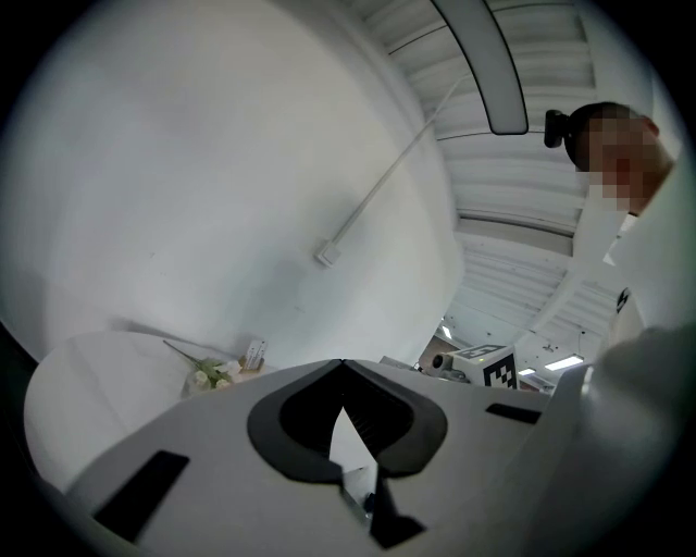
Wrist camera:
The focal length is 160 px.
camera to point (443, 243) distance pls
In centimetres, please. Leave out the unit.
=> 142.5
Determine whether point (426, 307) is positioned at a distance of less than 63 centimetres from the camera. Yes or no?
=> no
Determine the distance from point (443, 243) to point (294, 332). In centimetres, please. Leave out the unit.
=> 147.8
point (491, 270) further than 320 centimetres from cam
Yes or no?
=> no
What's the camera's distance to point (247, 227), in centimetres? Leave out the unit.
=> 50.1
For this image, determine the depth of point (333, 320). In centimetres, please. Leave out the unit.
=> 84.1
